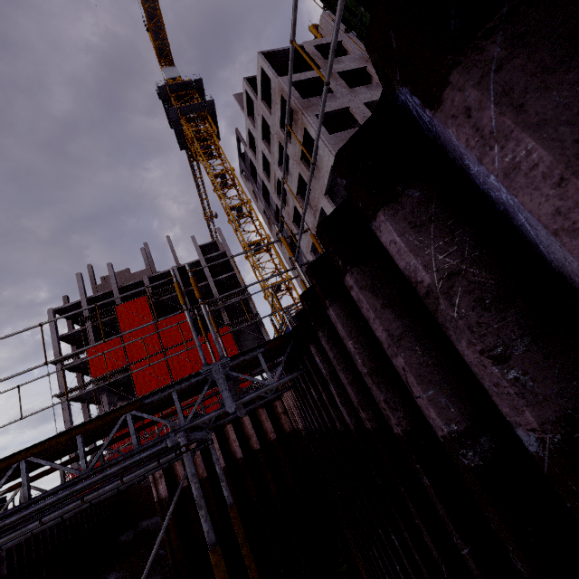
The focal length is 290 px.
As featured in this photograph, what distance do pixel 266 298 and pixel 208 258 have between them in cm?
1815

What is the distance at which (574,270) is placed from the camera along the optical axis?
0.66m

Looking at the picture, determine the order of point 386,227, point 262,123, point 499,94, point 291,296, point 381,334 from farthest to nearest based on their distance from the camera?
point 262,123
point 291,296
point 381,334
point 386,227
point 499,94

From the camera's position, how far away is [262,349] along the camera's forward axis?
3.46 metres

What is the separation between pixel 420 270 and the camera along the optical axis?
1050 mm

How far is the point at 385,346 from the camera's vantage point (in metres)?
1.50

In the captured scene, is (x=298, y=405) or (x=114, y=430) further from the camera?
(x=298, y=405)

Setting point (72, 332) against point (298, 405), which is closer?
point (298, 405)

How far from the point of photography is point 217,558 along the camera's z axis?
101 inches

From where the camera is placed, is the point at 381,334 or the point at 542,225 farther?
the point at 381,334

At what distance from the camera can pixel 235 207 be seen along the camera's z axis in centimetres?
3081

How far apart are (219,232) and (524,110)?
45.8 meters

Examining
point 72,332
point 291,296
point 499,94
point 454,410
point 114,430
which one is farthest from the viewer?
point 72,332

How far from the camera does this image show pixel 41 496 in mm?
2725

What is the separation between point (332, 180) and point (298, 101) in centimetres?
596

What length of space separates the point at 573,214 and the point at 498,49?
0.40 m

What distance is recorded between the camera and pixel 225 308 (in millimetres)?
40812

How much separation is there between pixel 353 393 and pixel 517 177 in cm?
195

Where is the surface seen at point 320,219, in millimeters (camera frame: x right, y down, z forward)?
(2643, -5937, 24516)

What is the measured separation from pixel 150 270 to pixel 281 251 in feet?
71.6

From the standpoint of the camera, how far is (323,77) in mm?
1845

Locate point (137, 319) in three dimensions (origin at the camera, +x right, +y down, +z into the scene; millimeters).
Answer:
(-18582, 3716, 35500)

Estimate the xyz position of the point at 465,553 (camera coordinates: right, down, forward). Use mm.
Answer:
(933, 1398, 1535)
